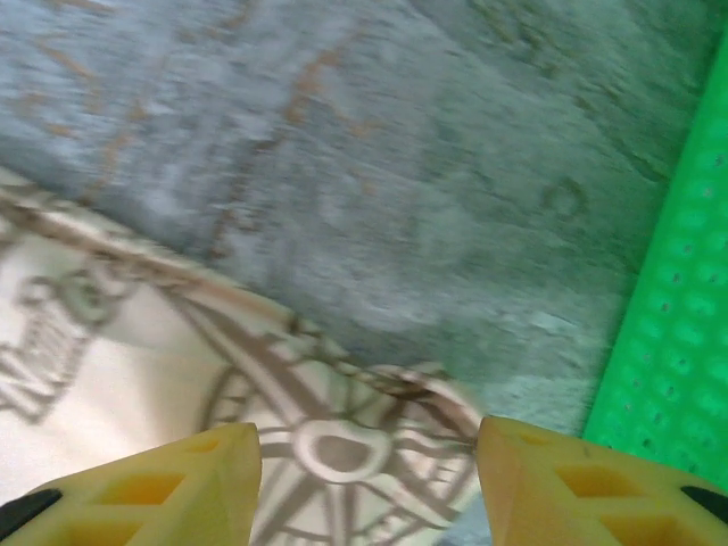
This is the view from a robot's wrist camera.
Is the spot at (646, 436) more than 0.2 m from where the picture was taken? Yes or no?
No
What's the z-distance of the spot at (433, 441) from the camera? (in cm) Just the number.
10.9
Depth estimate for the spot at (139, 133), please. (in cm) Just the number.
9.3
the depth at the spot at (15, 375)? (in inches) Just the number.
4.0
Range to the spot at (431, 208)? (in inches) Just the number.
4.5
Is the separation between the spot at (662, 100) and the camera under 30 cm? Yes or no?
Yes
